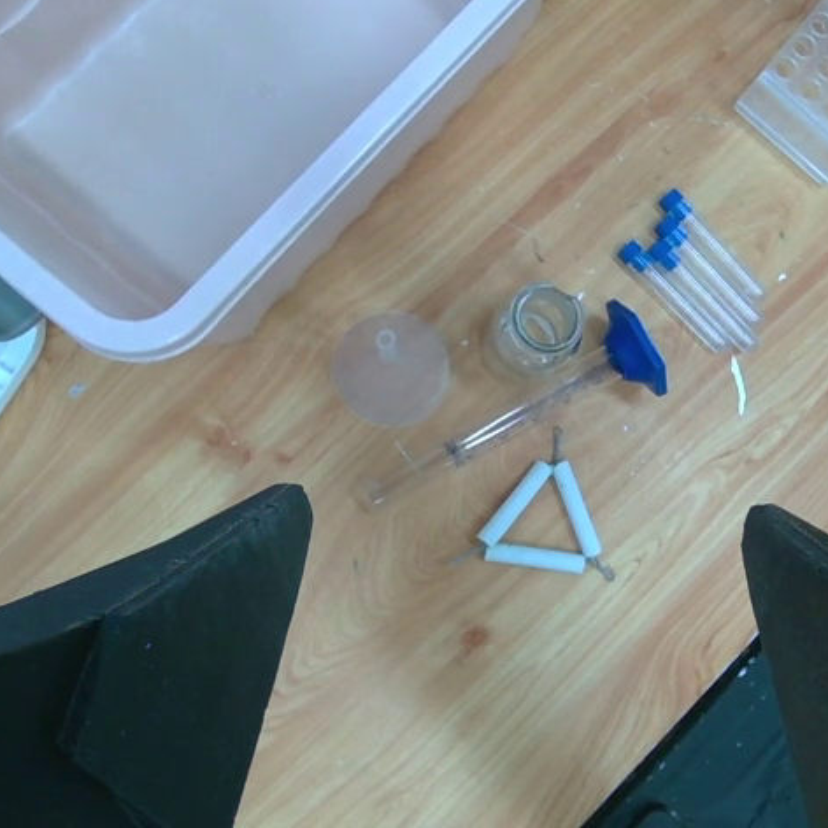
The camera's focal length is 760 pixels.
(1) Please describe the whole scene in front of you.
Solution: I'm looking down at a wood-grain table with a large pale tub at the upper left and part of a clear rack with holes at the upper right. Between them are a small glass jar, a translucent disc, a clear measuring cylinder with a blue base, a triangle of white tubes joined by wire, and some thin tubes with blue caps. My dark gripper jaws show at the lower left and right.
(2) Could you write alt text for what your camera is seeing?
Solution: Laboratory items lie on a wood-grain tabletop beside a large pale plastic tub, with dark gripper jaws at the edges.
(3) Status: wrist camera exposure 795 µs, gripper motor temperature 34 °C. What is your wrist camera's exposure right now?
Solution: My wrist camera's exposure is 795 µs.
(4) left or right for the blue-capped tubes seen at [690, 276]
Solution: right
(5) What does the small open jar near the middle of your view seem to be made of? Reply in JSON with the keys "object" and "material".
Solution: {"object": "small open jar", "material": "clear glass"}
